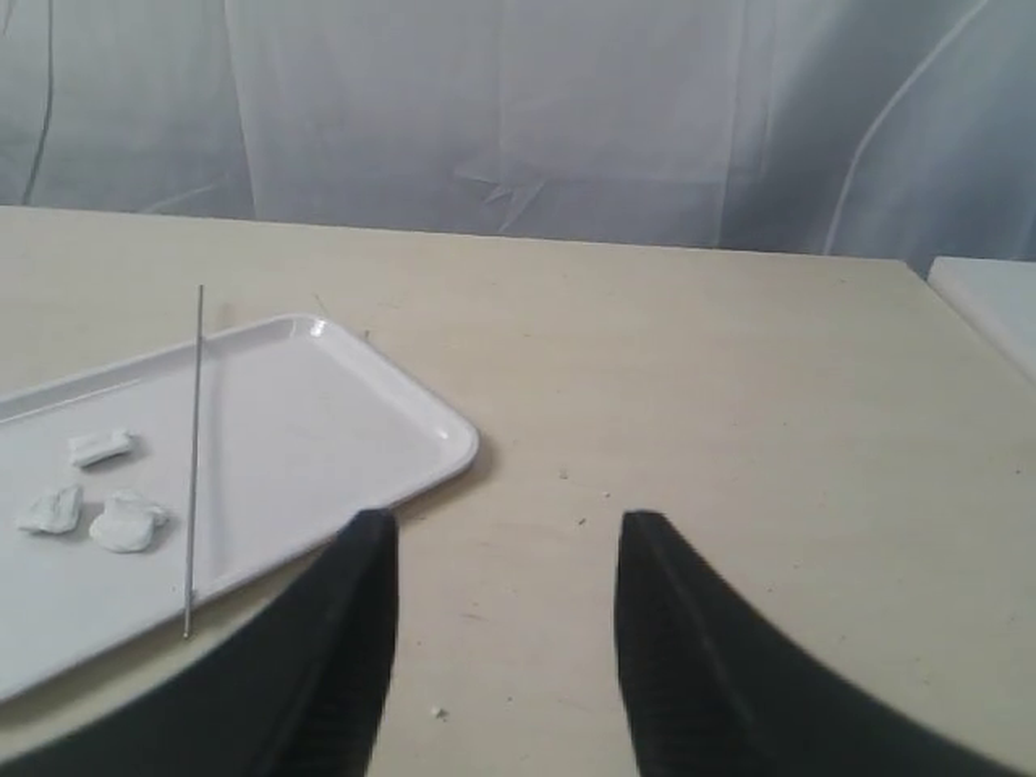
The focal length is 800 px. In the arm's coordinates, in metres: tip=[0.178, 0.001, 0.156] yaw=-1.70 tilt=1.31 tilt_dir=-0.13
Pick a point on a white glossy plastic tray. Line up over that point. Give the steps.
White glossy plastic tray: pixel (318, 433)
Going straight down, the gripper lands: below the picture
Gap right in the picture ≈ -0.097 m
Gap up in the picture ≈ 0.249 m
Picture right, in the arm's axes = (cos(yaw), sin(yaw)) = (cos(-1.70), sin(-1.70)) = (-0.129, -0.992)
Picture up, in the arm's axes = (-sin(yaw), cos(yaw)) = (0.992, -0.129)
Move = gap right × picture right + gap up × picture up = -0.097 × (-0.129, -0.992) + 0.249 × (0.992, -0.129) = (0.260, 0.064) m
Goal = tip + move = (0.178, 0.001) + (0.260, 0.064) = (0.438, 0.065) m
Length of the move = √(0.260² + 0.064²) = 0.268 m
Lined up before moving (within 0.02 m)? 0.268 ≥ 0.02, so no
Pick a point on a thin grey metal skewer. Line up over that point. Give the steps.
Thin grey metal skewer: pixel (191, 505)
Going straight down, the gripper lands: below the picture
Gap right in the picture ≈ -0.142 m
Gap up in the picture ≈ 0.188 m
Picture right, in the arm's axes = (cos(yaw), sin(yaw)) = (cos(-1.70), sin(-1.70)) = (-0.129, -0.992)
Picture up, in the arm's axes = (-sin(yaw), cos(yaw)) = (0.992, -0.129)
Move = gap right × picture right + gap up × picture up = -0.142 × (-0.129, -0.992) + 0.188 × (0.992, -0.129) = (0.205, 0.117) m
Goal = tip + move = (0.178, 0.001) + (0.205, 0.117) = (0.383, 0.118) m
Length of the move = √(0.205² + 0.117²) = 0.236 m
Lined up before moving (within 0.02 m)? 0.236 ≥ 0.02, so no
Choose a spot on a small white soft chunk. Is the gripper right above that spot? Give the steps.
Small white soft chunk: pixel (88, 449)
Going straight down, the gripper lands: below the picture
Gap right in the picture ≈ -0.203 m
Gap up in the picture ≈ 0.221 m
Picture right, in the arm's axes = (cos(yaw), sin(yaw)) = (cos(-1.70), sin(-1.70)) = (-0.129, -0.992)
Picture up, in the arm's axes = (-sin(yaw), cos(yaw)) = (0.992, -0.129)
Move = gap right × picture right + gap up × picture up = -0.203 × (-0.129, -0.992) + 0.221 × (0.992, -0.129) = (0.245, 0.173) m
Goal = tip + move = (0.178, 0.001) + (0.245, 0.173) = (0.423, 0.174) m
Length of the move = √(0.245² + 0.173²) = 0.300 m
Lined up (within 0.02 m)? 0.300 ≥ 0.02, so no
